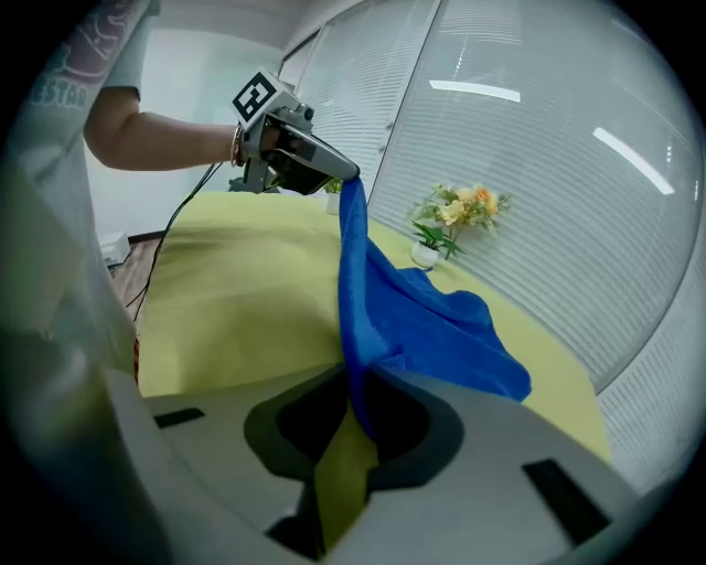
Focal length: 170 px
If I'm looking through this camera, how far away is pixel [288, 306]? Use cm.
Approx. 15.0 centimetres.

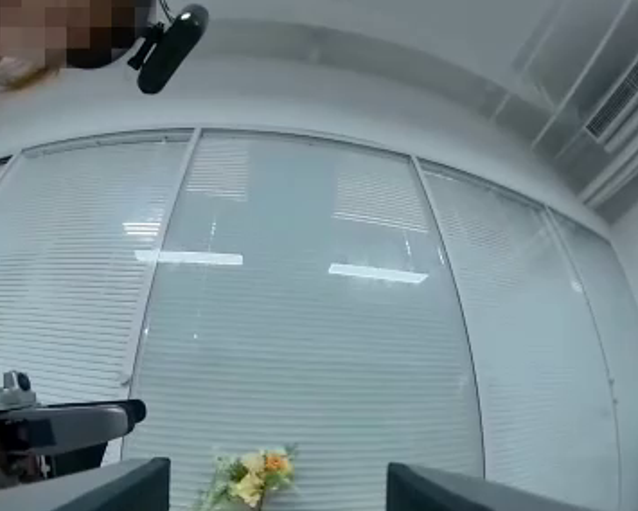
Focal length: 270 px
If I'm looking through this camera, how far away is pixel [135, 123]? Use cm.
Approx. 121.6 centimetres.

